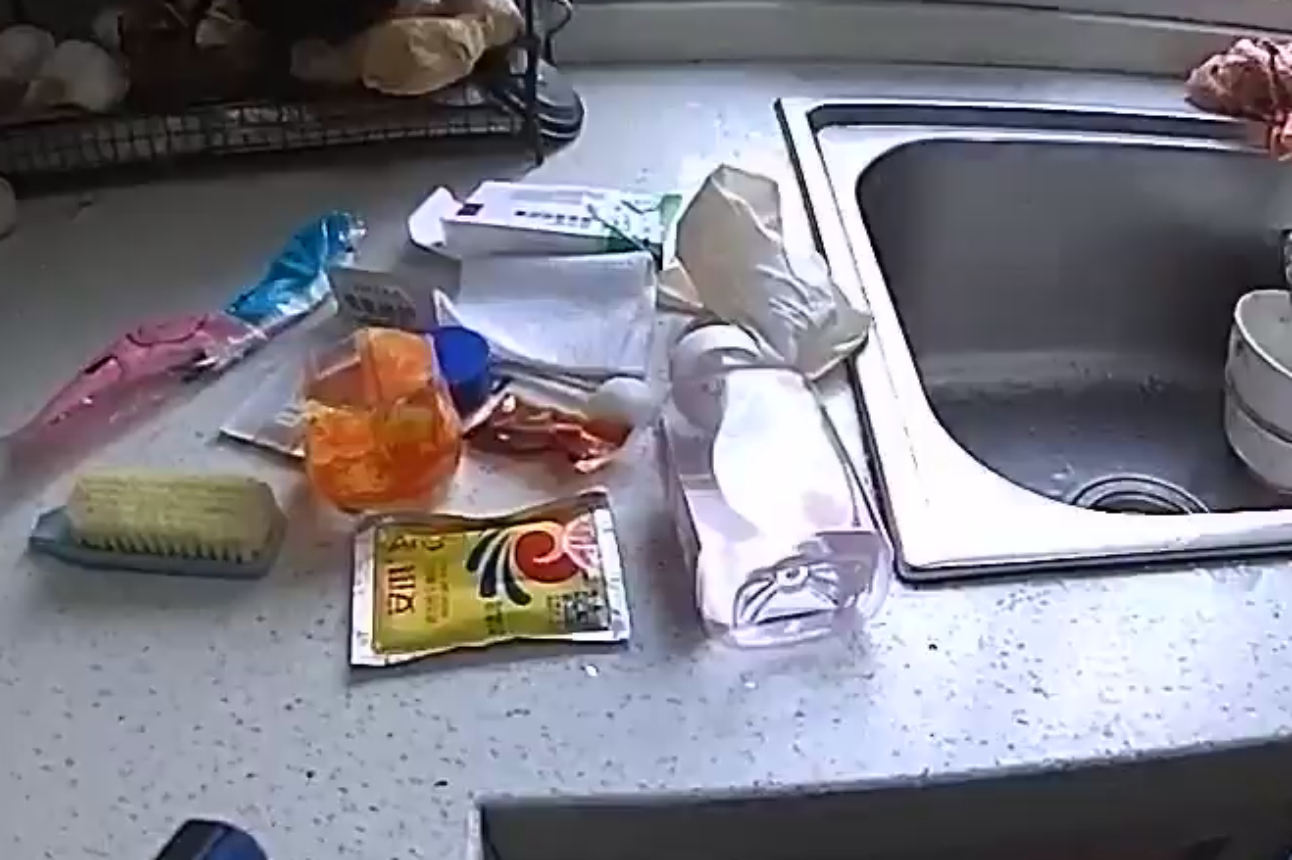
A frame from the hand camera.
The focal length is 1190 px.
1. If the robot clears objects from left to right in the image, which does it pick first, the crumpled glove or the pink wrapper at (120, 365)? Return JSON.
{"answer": "the pink wrapper"}
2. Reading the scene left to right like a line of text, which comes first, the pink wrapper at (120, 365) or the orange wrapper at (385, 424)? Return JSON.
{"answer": "the pink wrapper"}
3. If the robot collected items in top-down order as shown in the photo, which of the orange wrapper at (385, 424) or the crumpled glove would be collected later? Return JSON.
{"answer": "the orange wrapper"}
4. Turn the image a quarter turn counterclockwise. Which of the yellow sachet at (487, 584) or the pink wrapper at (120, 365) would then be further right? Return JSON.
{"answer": "the yellow sachet"}
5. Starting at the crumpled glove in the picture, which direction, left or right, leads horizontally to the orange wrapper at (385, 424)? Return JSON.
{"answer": "left"}
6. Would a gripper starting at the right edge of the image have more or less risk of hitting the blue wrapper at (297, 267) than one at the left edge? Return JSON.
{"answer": "less"}
